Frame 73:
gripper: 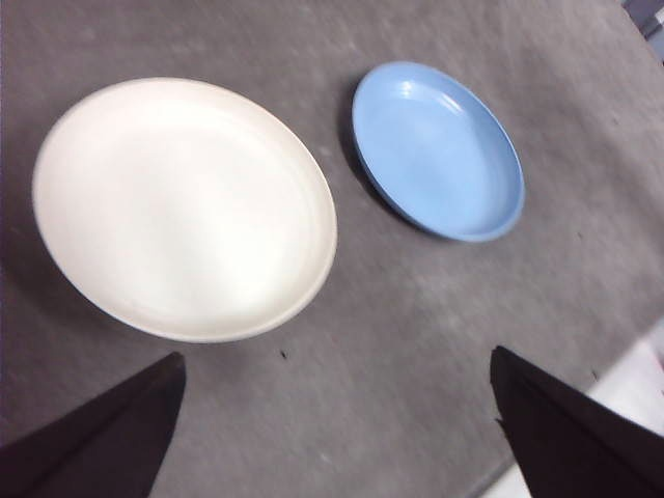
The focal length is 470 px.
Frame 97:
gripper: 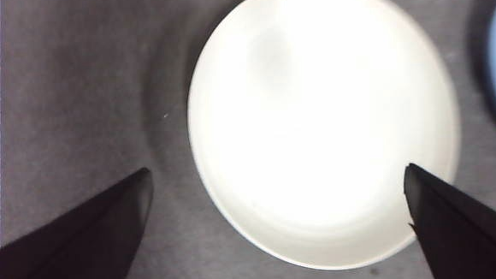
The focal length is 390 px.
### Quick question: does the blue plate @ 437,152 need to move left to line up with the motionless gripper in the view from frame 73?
Yes

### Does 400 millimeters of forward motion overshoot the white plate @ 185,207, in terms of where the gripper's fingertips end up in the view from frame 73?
Yes

